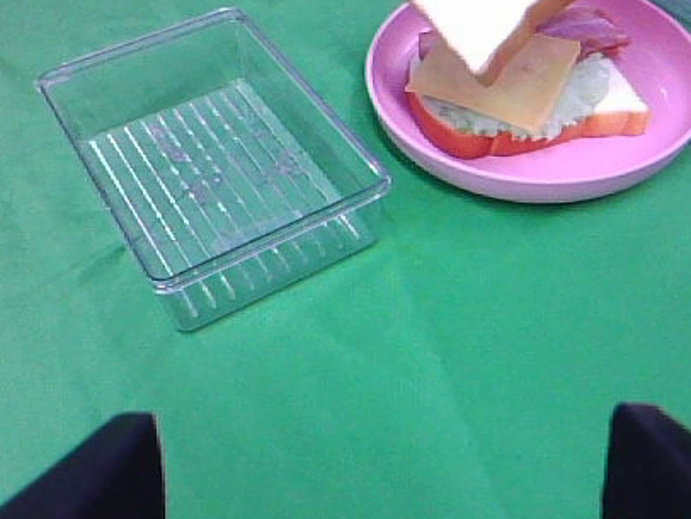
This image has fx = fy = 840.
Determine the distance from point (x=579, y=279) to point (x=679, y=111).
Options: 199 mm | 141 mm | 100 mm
141 mm
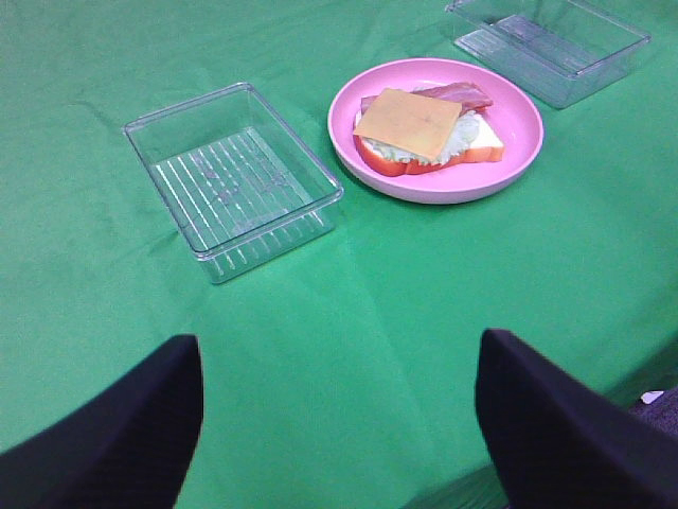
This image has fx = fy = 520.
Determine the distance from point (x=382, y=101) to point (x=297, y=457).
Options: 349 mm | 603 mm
349 mm
